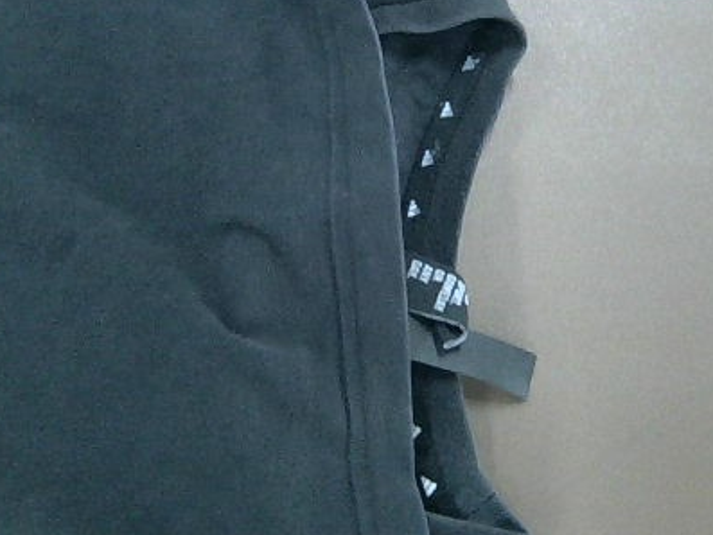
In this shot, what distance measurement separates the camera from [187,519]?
0.884ft

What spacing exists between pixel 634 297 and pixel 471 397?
0.227ft

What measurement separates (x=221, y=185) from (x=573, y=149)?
0.429ft

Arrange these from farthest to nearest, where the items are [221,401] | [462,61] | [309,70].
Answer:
[462,61] > [309,70] > [221,401]

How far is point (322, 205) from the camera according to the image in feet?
0.887

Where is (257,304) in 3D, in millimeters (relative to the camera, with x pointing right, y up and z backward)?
(-32, -12, -272)

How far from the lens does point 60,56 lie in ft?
1.022

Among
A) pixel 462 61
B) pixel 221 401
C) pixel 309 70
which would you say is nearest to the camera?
pixel 221 401

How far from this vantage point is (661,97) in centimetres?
31.2

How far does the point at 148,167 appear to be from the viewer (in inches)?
11.59

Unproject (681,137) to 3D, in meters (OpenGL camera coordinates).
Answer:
(0.122, 0.049, -0.308)

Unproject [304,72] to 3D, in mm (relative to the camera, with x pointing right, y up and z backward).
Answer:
(-18, 68, -290)

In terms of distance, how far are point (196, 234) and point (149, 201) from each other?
0.023 metres

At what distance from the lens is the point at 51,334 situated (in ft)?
0.935

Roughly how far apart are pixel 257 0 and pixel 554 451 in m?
0.194

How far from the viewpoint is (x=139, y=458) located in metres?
0.273

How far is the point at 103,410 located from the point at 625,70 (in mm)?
226

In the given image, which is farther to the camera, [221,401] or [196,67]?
[196,67]

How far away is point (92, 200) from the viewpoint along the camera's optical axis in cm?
29.3

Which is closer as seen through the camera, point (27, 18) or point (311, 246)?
point (311, 246)

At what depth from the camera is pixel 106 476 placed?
27.5 cm

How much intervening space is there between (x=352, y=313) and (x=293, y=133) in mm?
64
